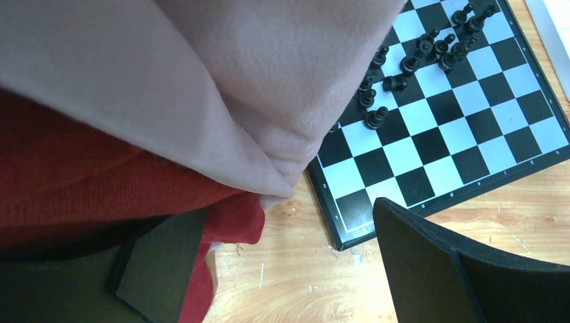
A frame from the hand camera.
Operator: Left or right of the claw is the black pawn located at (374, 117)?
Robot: Right
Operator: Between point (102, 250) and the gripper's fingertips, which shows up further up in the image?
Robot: The gripper's fingertips
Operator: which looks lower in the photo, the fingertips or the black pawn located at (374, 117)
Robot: The fingertips
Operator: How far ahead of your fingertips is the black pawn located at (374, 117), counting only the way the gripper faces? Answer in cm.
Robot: ~13.2 cm
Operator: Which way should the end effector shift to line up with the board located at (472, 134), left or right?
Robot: Right
